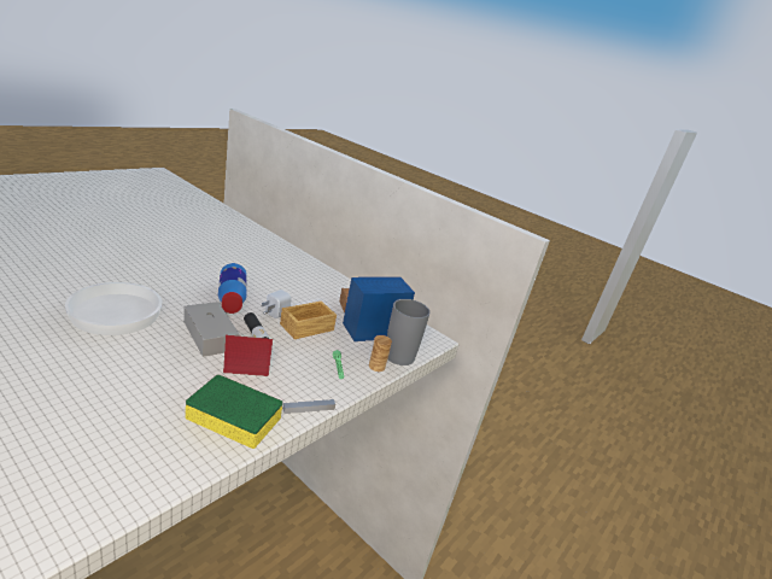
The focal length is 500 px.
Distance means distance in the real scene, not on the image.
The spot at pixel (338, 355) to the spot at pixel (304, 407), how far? 0.120 m
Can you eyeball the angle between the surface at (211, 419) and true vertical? 3 degrees
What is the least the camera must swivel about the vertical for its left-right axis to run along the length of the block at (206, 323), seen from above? 56 degrees
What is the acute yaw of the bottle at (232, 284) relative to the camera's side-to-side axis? 76 degrees
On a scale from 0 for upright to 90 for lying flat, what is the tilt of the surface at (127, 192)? 90 degrees
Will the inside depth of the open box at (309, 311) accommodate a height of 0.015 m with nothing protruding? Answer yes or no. yes
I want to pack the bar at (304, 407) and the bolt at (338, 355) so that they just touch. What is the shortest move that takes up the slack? 0.049 m
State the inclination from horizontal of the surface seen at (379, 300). 90 degrees
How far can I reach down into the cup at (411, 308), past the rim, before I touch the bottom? 0.076 m
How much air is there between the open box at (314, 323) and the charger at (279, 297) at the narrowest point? 0.010 m
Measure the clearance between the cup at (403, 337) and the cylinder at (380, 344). 0.012 m
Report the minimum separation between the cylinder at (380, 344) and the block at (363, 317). 0.052 m
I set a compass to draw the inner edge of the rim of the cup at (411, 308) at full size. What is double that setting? 0.049 m
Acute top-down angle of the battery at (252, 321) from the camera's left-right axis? 59 degrees
